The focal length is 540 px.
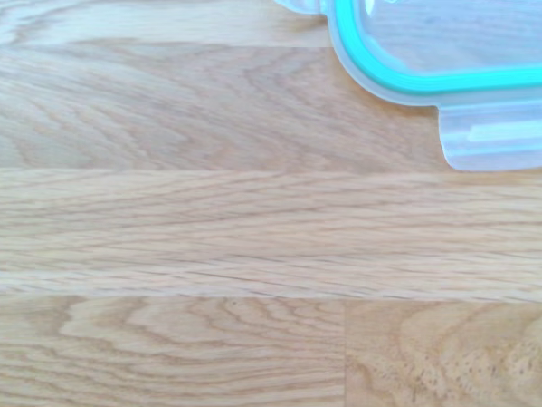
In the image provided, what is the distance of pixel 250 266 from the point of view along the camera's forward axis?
216 mm

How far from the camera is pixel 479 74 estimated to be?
0.21 m

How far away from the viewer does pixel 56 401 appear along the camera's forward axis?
21.5cm

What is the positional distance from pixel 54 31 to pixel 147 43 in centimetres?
3.8

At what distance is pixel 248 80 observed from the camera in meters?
0.22

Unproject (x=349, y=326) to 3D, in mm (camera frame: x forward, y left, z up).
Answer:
(214, -31, -49)

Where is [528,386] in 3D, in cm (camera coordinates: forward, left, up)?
(21.2, -10.1, -7.1)

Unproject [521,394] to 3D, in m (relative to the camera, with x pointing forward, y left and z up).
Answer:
(0.212, -0.098, -0.075)

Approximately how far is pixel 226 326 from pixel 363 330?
54 millimetres

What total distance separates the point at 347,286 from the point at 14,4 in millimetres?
176

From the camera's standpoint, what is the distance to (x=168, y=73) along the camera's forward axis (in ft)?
0.72

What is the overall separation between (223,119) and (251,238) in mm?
49

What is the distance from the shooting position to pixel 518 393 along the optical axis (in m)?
0.21

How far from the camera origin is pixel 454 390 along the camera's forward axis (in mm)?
212

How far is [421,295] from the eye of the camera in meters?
0.21

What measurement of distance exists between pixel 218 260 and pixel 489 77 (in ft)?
0.42

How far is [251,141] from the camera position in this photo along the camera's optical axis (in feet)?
0.72

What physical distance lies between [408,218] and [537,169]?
0.05m
